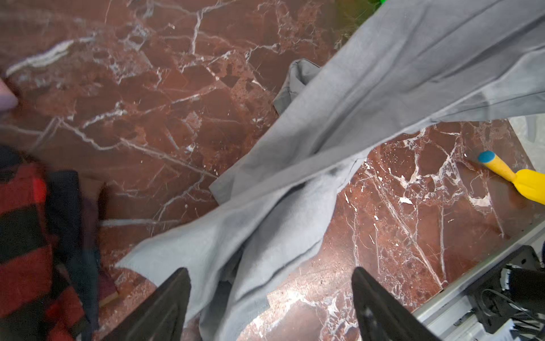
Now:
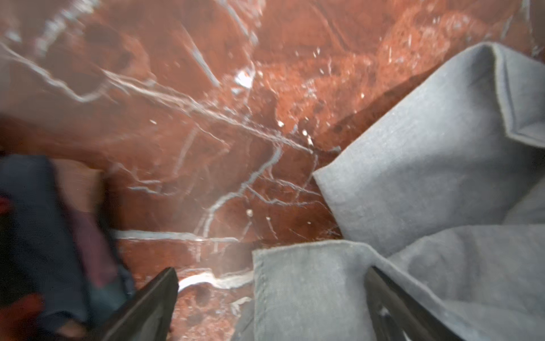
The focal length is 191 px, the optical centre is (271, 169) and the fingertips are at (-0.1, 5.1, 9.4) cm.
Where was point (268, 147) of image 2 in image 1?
[198, 175]
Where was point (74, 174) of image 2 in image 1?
[87, 182]
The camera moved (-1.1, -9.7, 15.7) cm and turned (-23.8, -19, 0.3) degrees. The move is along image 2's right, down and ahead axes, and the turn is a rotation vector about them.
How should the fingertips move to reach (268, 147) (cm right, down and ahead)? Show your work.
In image 1: (198, 175)
Lens distortion: small
Corrected for the turn = (198, 175) rotated by (23.8, 19, -0.3) degrees = (263, 94)
Parallax in y = 94 - 147 = -53 px
Pixels from centre = 94 - 169 = -75 px
Depth = (focal length * move down - pixels from centre * move ahead) / parallax = (191 * (-9.7) - (-75) * 15.7) / (-53) = (-1852.7 - (-1177.5)) / (-53) = -675.2 / (-53) = 12.7 cm
Right of the camera ≈ -0.2 cm
Down from the camera ≈ -1.3 cm
From the fingertips = (right, down, depth) - fingertips = (-0.2, -1.3, 12.7) - (-0.1, 5.1, 9.4) = (-0.1, -6.4, 3.3) cm
If I closed now, would that point be between the fingertips? no
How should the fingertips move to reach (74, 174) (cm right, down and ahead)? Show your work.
In image 1: (87, 182)
Lens distortion: small
Corrected for the turn = (87, 182) rotated by (23.8, 19, -0.3) degrees = (176, 106)
Parallax in x = 176 - 74 = 102 px
Pixels from centre = 176 - 271 = -95 px
Depth = (focal length * move right - pixels from centre * move ahead) / parallax = (191 * (-1.1) - (-95) * 15.7) / 102 = (-210.1 - (-1491.5)) / 102 = 1281.4 / 102 = 12.6 cm
Right of the camera = (x - centre x) * depth / focal length = (74 - 271) * 12.6 / 191 = -13.0 cm
Down from the camera = (y - centre y) * depth / focal length = (174 - 169) * 12.6 / 191 = 0.3 cm
From the fingertips = (right, down, depth) - fingertips = (-13.0, 0.3, 12.6) - (-0.1, 5.1, 9.4) = (-12.9, -4.8, 3.2) cm
If I closed now, would that point be between the fingertips? no
